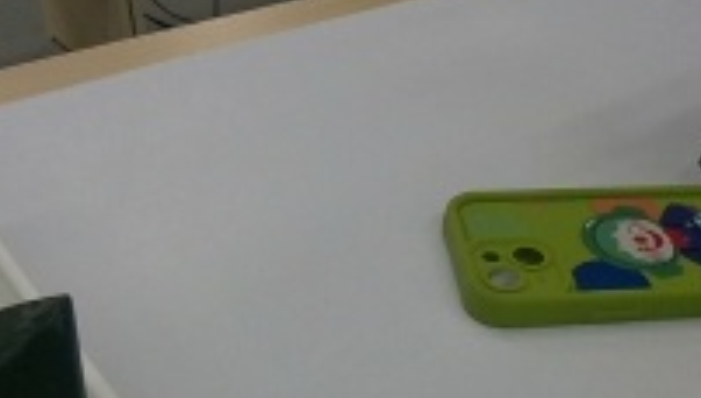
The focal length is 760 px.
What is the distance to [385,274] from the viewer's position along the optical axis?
30.9 centimetres

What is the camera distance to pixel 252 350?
10.51 inches

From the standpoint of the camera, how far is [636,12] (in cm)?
58.4

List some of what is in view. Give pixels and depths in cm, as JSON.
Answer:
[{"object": "case", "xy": [643, 256], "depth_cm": 30.0}]

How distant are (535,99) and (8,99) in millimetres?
318

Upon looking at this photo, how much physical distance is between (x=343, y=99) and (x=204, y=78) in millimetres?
88

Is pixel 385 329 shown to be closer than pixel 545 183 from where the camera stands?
Yes

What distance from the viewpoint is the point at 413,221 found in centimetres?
34.5

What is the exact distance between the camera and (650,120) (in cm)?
43.6

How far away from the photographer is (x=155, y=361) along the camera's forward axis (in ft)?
0.86

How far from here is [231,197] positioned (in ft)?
1.17

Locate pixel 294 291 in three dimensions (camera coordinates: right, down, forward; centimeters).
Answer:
(-2.1, 3.7, 29.6)

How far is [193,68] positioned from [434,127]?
16.1 cm

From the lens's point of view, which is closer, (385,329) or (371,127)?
(385,329)

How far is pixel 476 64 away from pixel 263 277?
26.5 cm

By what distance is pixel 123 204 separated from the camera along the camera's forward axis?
0.35 metres

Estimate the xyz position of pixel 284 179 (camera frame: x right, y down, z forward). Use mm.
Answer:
(-31, -9, 371)

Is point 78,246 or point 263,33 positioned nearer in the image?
point 78,246
